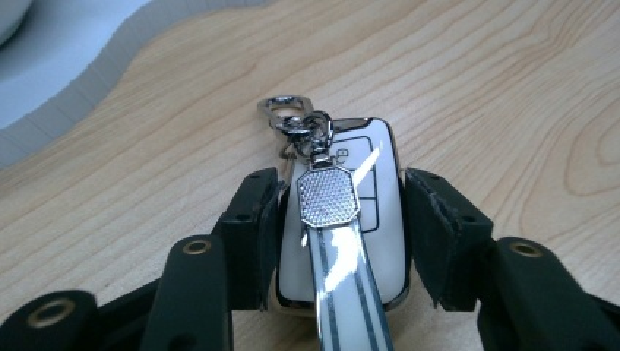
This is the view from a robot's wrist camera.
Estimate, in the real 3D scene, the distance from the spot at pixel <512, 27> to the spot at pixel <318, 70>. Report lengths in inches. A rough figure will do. Around 4 inches, point to point.
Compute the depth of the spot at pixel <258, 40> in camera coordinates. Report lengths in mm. 159 millimetres or so.
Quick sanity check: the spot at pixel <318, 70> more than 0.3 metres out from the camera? No
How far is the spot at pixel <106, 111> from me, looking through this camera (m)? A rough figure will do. Looks like 0.14 metres.
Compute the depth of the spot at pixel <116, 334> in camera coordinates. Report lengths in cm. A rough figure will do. The camera is 6 centimetres from the spot at pixel <116, 334>.
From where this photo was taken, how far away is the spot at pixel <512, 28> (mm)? Approximately 162 millimetres.
